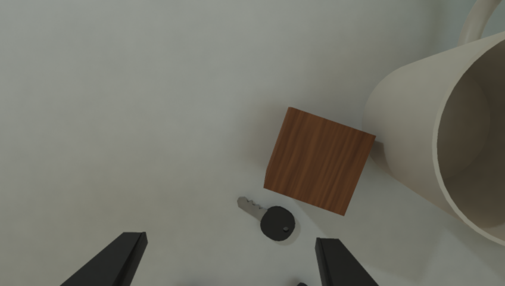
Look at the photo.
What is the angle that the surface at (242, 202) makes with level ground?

0°

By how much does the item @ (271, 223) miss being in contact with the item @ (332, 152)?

2.1cm

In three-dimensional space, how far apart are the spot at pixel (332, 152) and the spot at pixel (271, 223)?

7.6cm

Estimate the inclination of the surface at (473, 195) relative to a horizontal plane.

89°

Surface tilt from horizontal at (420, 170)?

90°

